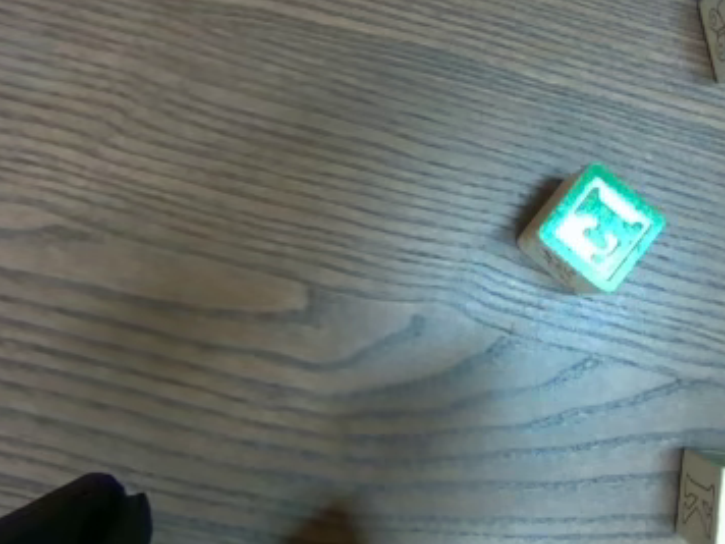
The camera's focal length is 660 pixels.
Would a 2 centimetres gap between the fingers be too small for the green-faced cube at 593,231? Yep.
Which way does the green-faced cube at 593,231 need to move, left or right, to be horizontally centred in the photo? Left.
